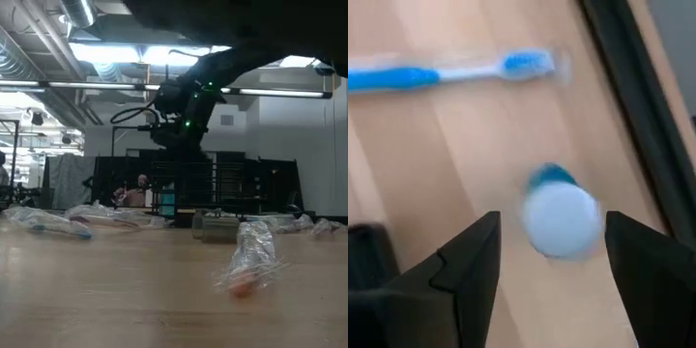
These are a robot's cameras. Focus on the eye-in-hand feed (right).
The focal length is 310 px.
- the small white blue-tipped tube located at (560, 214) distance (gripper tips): 0.018 meters
